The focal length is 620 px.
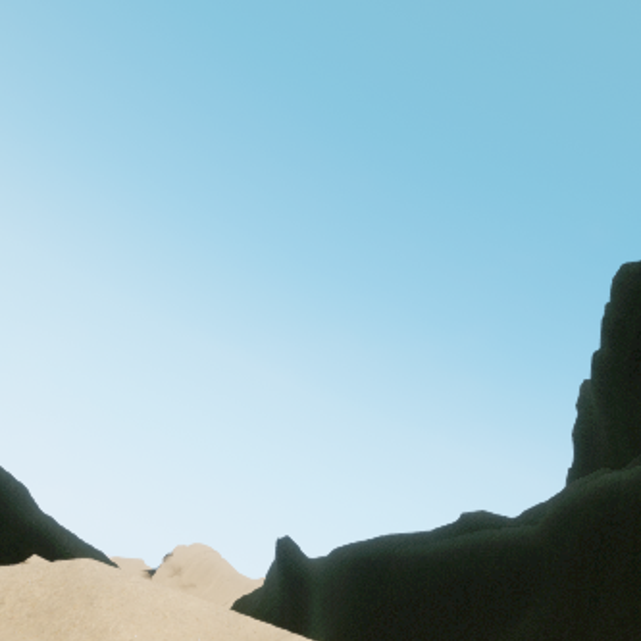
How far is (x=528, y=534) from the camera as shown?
51.5ft

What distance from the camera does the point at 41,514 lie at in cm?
1269

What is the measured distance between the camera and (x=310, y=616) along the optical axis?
23561mm

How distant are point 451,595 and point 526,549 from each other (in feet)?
7.63

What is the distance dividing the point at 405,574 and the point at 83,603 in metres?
17.2

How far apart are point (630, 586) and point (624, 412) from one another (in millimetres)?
13561

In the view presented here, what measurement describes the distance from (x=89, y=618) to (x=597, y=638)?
14153mm

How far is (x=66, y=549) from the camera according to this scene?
41.0 ft

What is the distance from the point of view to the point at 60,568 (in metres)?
1.66

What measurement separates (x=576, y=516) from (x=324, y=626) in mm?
9044

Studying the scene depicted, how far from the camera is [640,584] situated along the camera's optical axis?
1271 centimetres

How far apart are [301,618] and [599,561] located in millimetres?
13928

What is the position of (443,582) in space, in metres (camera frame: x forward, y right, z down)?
(16.38, 3.43, 6.96)

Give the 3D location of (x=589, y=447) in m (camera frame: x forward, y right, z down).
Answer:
(29.73, 13.89, 6.48)

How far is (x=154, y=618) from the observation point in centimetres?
156

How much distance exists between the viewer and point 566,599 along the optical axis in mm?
13671

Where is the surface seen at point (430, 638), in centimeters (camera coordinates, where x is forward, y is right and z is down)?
(1597, 298, 818)

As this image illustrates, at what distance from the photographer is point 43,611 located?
1.55 m
